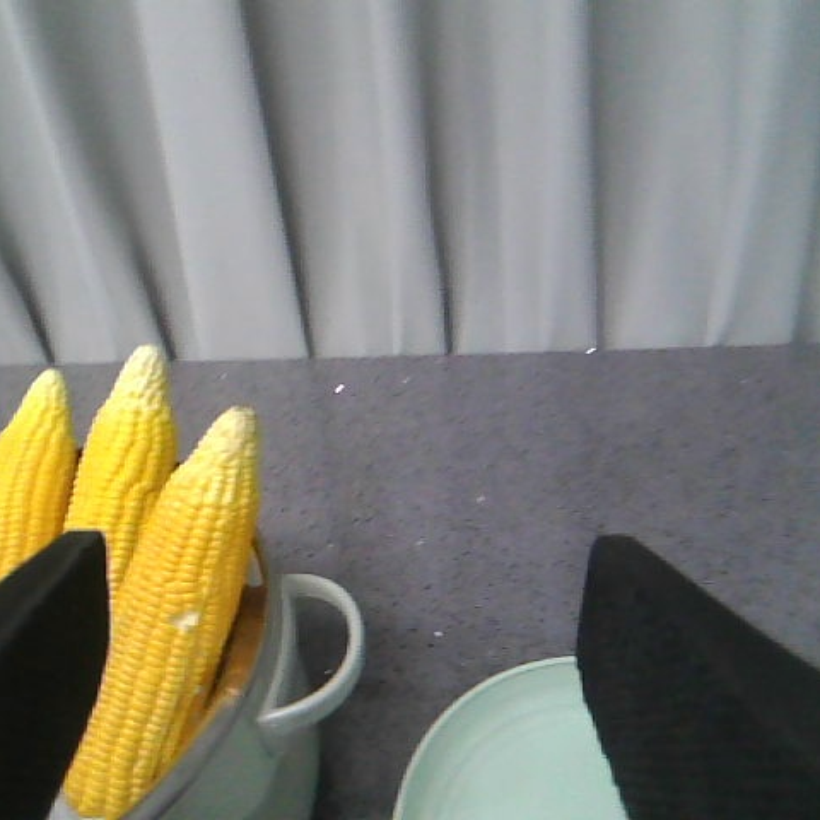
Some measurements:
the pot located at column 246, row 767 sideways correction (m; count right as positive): -0.04
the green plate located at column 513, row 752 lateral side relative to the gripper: right
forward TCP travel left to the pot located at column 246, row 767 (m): 0.15
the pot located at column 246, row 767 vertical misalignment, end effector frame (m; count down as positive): 0.18
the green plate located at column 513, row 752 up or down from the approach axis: down
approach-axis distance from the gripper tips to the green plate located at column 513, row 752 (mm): 222
